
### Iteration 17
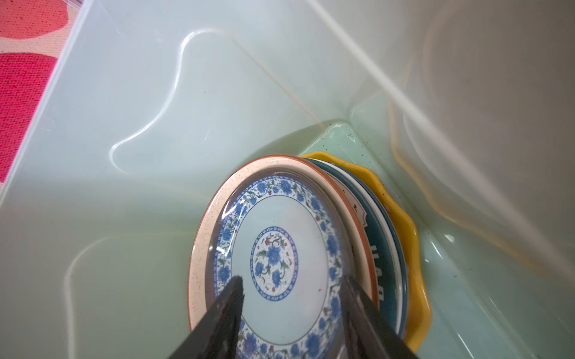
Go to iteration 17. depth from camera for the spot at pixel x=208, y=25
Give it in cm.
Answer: 11.9
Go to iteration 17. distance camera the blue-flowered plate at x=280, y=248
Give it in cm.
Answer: 17.3

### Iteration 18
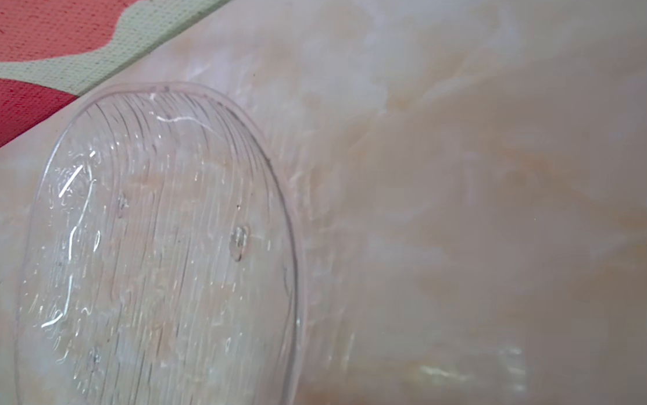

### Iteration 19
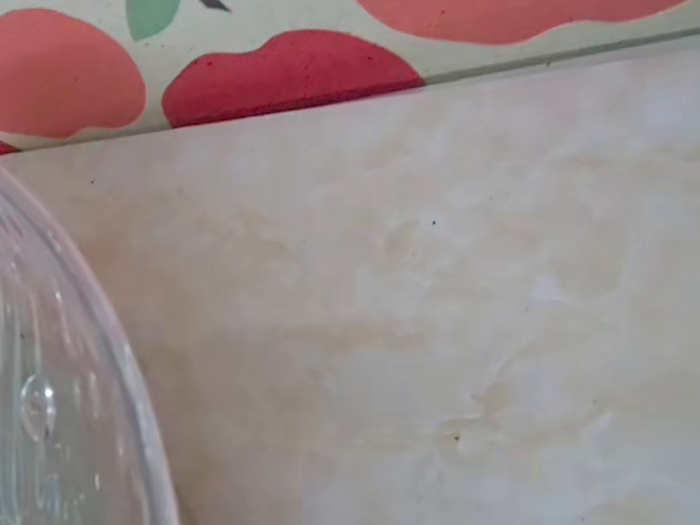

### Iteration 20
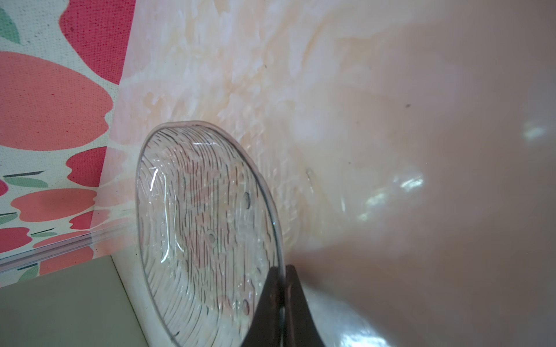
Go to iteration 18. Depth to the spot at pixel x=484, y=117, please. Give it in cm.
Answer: 9.5

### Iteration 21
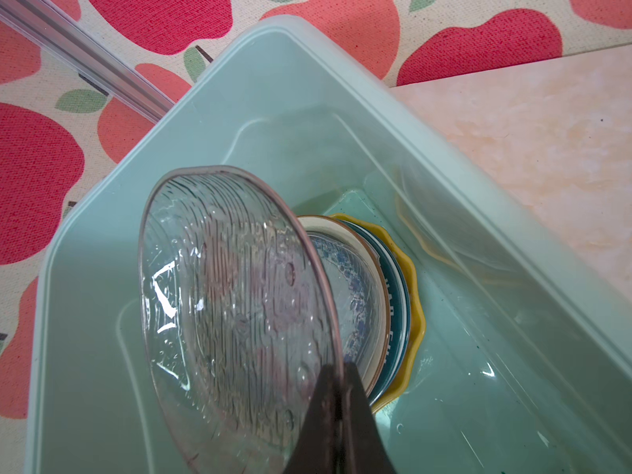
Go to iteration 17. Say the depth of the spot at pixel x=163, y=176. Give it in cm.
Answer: 18.9
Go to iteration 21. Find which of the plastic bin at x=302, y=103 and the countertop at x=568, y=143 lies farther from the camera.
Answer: countertop
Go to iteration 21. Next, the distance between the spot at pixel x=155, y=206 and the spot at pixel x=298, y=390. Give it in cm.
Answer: 12.0
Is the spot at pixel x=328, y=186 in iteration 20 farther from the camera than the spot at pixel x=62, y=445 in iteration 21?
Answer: no
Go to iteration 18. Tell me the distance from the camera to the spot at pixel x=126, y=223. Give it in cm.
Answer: 15.1
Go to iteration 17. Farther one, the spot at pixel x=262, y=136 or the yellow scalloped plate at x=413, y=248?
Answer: spot at pixel x=262, y=136
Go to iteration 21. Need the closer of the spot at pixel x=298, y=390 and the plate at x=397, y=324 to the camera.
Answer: spot at pixel x=298, y=390
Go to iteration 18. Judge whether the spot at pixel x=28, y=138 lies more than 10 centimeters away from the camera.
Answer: yes
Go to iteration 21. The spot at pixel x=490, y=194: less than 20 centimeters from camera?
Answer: yes
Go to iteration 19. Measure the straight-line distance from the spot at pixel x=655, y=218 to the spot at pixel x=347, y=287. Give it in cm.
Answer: 15.1
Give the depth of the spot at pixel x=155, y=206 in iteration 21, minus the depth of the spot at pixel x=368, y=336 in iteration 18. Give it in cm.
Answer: 5.7
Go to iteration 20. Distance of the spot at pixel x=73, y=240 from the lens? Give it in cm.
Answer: 69.2
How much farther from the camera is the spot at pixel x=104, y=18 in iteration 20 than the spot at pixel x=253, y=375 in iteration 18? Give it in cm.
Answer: 9.7
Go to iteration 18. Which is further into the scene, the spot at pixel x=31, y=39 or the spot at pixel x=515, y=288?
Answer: spot at pixel x=31, y=39
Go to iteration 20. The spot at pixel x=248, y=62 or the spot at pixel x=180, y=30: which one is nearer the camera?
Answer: spot at pixel x=248, y=62
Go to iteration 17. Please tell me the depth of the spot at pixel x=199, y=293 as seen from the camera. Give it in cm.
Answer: 19.4
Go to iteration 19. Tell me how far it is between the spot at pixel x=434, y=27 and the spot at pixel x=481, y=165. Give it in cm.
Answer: 7.8
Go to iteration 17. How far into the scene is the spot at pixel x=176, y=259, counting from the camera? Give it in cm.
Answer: 20.3
